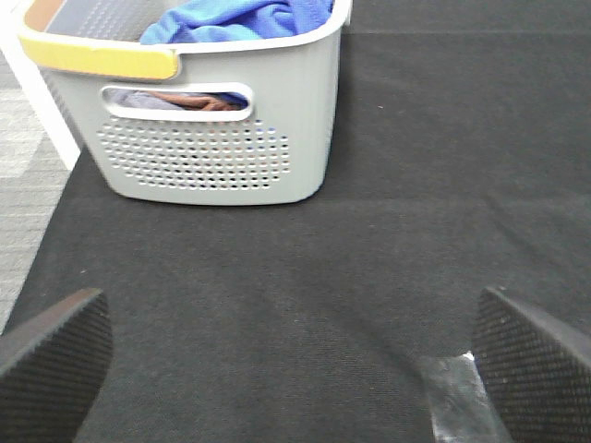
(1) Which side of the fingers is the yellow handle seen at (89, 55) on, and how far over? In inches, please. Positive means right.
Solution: -5.7
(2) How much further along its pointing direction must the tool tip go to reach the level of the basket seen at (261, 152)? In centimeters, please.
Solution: 29.3
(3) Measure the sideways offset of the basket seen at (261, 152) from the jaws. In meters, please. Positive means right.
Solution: -0.024
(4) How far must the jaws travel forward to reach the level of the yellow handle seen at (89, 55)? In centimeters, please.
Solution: 24.7
